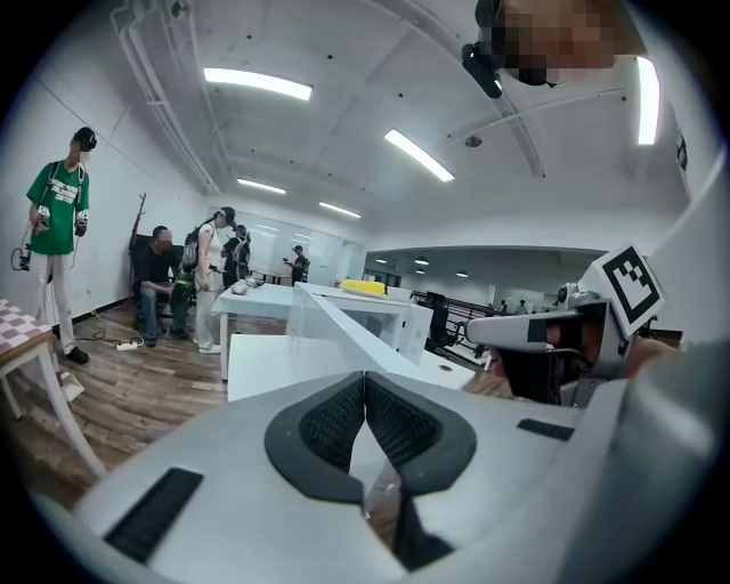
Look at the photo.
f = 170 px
Operator: I'd like the distance from the camera to the spot at (x=457, y=265).
Robot: Somewhere near 4.52 m.
Operator: Between the spot at (x=441, y=345) and the door seen at (x=337, y=324), which is further from where the shot was taken?
Robot: The spot at (x=441, y=345), by depth.
Operator: Is the gap between the camera and the spot at (x=470, y=245) smaller than 6.6 m?
Robot: yes
Operator: Could you estimate how far the spot at (x=373, y=300) is from the camera?
Robot: It's about 0.52 m away.
